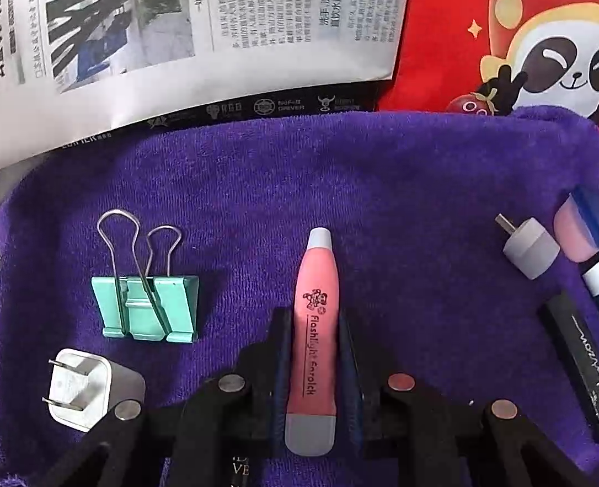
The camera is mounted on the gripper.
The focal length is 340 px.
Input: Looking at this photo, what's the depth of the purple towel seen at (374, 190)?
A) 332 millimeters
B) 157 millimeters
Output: B) 157 millimeters
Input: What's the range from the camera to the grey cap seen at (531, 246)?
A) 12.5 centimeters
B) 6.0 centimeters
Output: A) 12.5 centimeters
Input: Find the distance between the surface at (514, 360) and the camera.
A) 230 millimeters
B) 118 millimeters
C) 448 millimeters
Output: B) 118 millimeters
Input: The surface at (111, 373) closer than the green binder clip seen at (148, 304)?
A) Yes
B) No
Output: A) Yes
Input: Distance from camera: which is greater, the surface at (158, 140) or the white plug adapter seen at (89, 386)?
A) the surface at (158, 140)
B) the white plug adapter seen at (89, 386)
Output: A) the surface at (158, 140)
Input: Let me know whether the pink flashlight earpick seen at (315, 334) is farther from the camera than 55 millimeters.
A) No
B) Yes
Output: B) Yes
